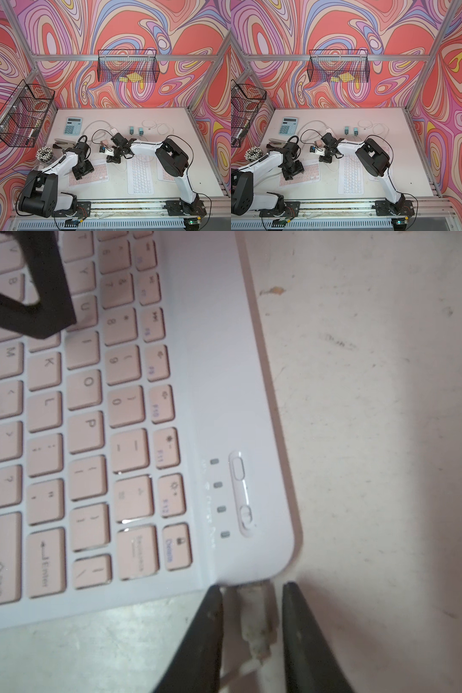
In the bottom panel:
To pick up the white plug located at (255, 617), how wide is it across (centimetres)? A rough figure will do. Something like 1 cm.
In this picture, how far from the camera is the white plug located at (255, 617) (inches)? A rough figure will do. Around 4 in.
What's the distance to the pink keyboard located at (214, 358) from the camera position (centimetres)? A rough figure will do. It's about 12 cm away.
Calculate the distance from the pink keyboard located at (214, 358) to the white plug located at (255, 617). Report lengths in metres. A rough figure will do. About 0.09 m, straight-line.
